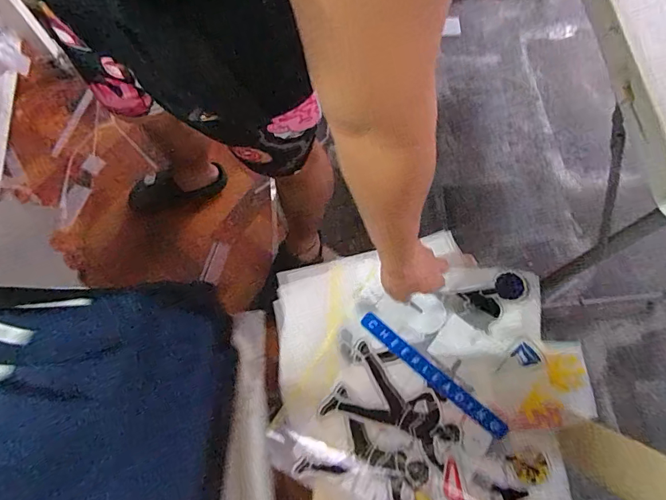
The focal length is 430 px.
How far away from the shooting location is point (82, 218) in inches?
49.32

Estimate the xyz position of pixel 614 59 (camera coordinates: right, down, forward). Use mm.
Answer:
(334, -225, 506)

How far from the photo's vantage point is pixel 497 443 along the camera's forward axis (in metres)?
0.642

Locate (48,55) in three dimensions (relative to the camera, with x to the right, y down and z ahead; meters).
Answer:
(-0.893, -0.609, 1.339)

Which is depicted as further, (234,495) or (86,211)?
(86,211)

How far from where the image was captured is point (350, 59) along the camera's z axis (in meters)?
0.235

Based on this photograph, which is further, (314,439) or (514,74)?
(514,74)

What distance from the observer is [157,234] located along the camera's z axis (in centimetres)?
122.7

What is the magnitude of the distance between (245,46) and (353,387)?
0.497 meters

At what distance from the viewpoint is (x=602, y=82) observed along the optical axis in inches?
55.66

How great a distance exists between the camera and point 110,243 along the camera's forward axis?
1219 millimetres

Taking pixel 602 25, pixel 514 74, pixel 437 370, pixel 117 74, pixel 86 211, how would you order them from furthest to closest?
1. pixel 514 74
2. pixel 86 211
3. pixel 437 370
4. pixel 117 74
5. pixel 602 25

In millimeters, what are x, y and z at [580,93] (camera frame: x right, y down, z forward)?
(843, -534, 1454)

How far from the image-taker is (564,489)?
23.26 inches

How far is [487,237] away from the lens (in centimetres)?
132.6

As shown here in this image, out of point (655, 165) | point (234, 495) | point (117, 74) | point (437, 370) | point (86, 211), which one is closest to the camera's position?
point (234, 495)

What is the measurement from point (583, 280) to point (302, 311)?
92.4 centimetres

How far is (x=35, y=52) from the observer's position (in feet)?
4.303

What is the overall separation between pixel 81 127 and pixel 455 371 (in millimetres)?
1334

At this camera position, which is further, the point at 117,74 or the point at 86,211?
the point at 86,211

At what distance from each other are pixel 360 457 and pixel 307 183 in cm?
51.9

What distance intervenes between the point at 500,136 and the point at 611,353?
2.426 feet

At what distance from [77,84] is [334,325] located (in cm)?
129.8
